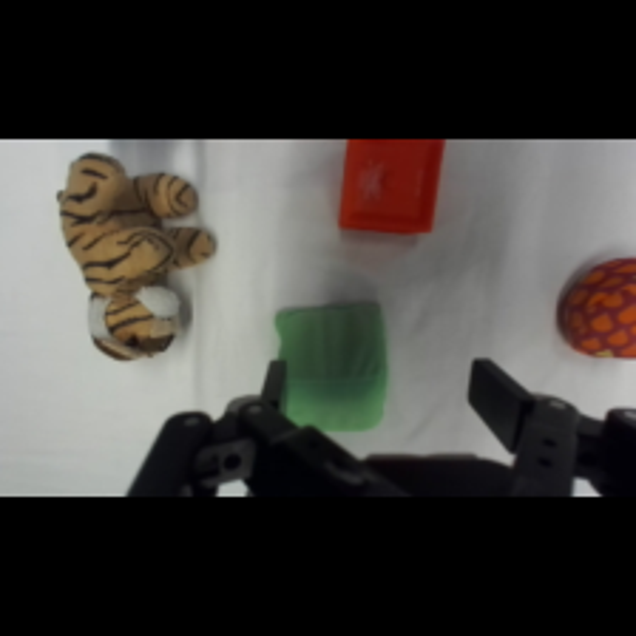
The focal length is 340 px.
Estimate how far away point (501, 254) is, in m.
0.255
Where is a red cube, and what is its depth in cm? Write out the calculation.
Position in the image: (387, 185)
Opposite edges: (345, 179), (435, 188)
Size in pixels = sqrt((435 - 345)^2 + (188 - 179)^2) = 90 px
Actual size ≈ 5.3 cm
Depth = focal length * actual size / size in pixels = 340 * 5.3 / 90 = 20.0 cm
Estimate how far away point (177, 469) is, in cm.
8.2
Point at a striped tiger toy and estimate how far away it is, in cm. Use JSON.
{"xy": [129, 254], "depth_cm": 21.1}
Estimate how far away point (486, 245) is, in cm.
25.5
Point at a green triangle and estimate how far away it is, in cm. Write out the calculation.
Position in the image: (330, 364)
Opposite edges: (329, 306), (338, 430)
Size in pixels = sqrt((338 - 329)^2 + (430 - 306)^2) = 124 px
Actual size ≈ 9.1 cm
Depth = focal length * actual size / size in pixels = 340 * 9.1 / 124 = 25.0 cm
